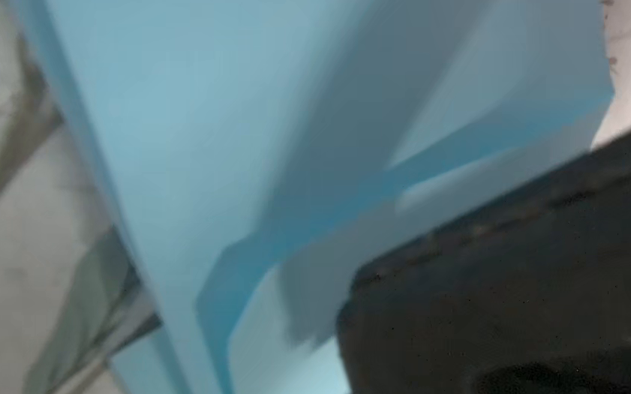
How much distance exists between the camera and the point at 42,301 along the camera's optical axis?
0.209ft

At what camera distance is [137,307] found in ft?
0.227

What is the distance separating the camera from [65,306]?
6.5 cm

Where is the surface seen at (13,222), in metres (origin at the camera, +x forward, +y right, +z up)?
(0.062, -0.035, -0.003)

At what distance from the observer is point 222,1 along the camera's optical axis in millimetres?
70

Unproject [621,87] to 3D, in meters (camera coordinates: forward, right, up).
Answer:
(0.125, 0.077, 0.025)

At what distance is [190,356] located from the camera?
0.231ft

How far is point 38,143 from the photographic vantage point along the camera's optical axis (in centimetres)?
6.3

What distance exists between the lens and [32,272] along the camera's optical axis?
0.207 ft

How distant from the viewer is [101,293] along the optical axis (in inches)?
2.64

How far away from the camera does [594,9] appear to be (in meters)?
0.117

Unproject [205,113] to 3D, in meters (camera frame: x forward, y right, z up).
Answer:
(0.070, -0.014, 0.009)
